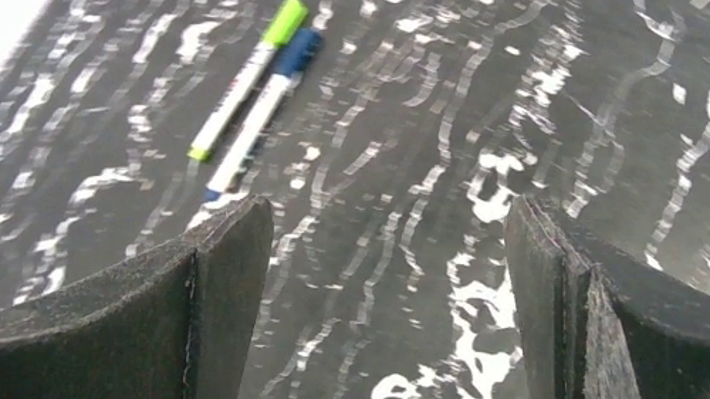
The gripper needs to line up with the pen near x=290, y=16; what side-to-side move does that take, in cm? 8.7 centimeters left.
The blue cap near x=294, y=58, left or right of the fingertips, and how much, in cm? 7.9 centimeters left.
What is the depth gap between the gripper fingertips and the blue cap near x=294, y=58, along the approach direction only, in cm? About 24.6 centimeters.
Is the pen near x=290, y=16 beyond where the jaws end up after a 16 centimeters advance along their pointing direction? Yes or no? Yes.
